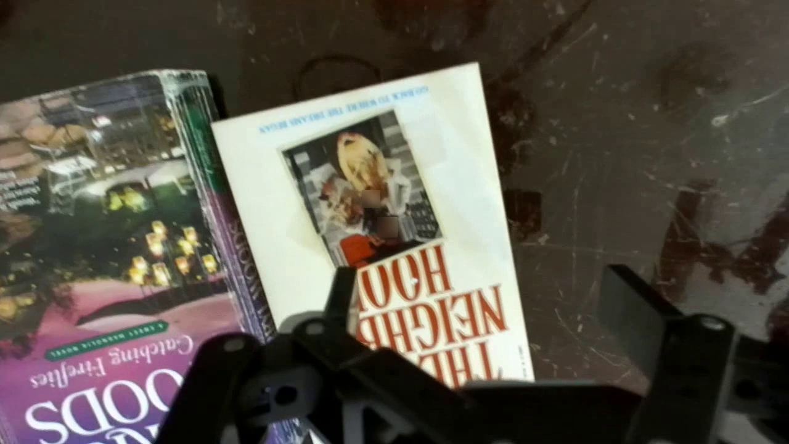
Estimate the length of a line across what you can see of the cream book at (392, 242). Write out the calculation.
Actual size: about 11.5 cm
Opposite edges: (259, 270), (505, 220)
Size in pixels = sqrt((505 - 259)^2 + (270 - 220)^2) = 251 px
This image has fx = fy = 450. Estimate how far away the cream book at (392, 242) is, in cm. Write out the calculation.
Distance = focal length * actual size / size in pixels = 450 * 11.5 / 251 = 20.6 cm
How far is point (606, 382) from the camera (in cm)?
23.3
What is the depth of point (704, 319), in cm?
11.8
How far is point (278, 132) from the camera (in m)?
0.190
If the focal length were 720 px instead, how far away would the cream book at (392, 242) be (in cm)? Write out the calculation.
Distance = focal length * actual size / size in pixels = 720 * 11.5 / 251 = 33.0 cm
